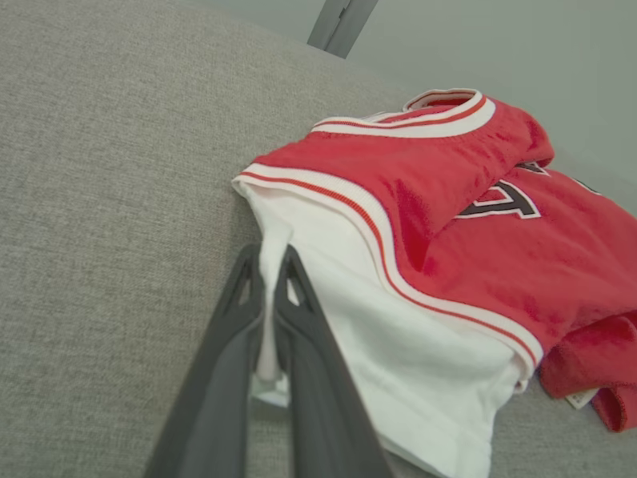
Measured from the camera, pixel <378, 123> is 225 millimeters away.
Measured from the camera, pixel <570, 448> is 186 millimeters away.
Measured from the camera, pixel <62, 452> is 96 millimeters away.
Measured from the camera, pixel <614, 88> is 811 millimeters away.
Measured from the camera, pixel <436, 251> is 206 millimeters away.
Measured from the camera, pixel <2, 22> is 177 millimeters away.
